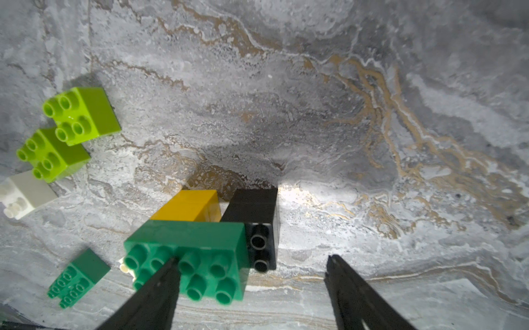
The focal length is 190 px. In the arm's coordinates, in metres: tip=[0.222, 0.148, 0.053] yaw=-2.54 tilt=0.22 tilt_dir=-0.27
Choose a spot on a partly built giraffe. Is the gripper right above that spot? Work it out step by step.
Partly built giraffe: at (189, 251)
Spot straight below the gripper: (259, 256)
Error right in the image ≈ -0.032 m
Error up in the image ≈ 0.012 m
Image right, in the arm's axes = (cos(yaw), sin(yaw)) = (cos(-2.54), sin(-2.54)) = (-0.824, -0.566)
Image up, in the arm's axes = (-sin(yaw), cos(yaw)) = (0.566, -0.824)
Move = error right × image right + error up × image up = -0.032 × (-0.824, -0.566) + 0.012 × (0.566, -0.824) = (0.033, 0.008) m
New position = tip + move = (0.222, 0.148) + (0.033, 0.008) = (0.255, 0.156) m
Distance to move = √(0.033² + 0.008²) = 0.034 m
Lined up (within 0.02 m)? 0.034 ≥ 0.02, so no
